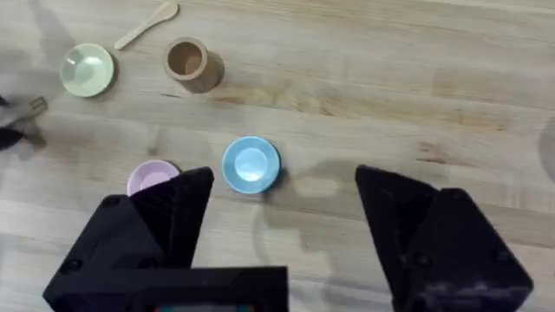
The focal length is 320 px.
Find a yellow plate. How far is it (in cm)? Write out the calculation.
Pixel: (88, 70)
Endpoints: (61, 70), (114, 70)
Size in the image = 114 - 61 = 53 px
Real size: about 7.9 cm
Depth = focal length * real size / size in the image = 320 * 7.9 / 53 = 47.7 cm
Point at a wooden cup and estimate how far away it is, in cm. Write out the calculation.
Pixel: (193, 66)
Endpoints: (169, 45), (216, 85)
Size in the image = sqrt((216 - 169)^2 + (85 - 45)^2) = 62 px
Real size: about 7.7 cm
Depth = focal length * real size / size in the image = 320 * 7.7 / 62 = 39.7 cm
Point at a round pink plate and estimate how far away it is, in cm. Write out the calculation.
Pixel: (154, 172)
Endpoints: (127, 182), (172, 164)
Size in the image = sqrt((172 - 127)^2 + (182 - 164)^2) = 48 px
Real size: about 6.6 cm
Depth = focal length * real size / size in the image = 320 * 6.6 / 48 = 44.0 cm
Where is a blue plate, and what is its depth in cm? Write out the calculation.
Pixel: (251, 163)
Endpoints: (222, 165), (280, 165)
Size in the image = 280 - 222 = 58 px
Real size: about 7.9 cm
Depth = focal length * real size / size in the image = 320 * 7.9 / 58 = 43.6 cm
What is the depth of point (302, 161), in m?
0.434
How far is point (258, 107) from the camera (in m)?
0.445
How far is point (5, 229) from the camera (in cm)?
44.9
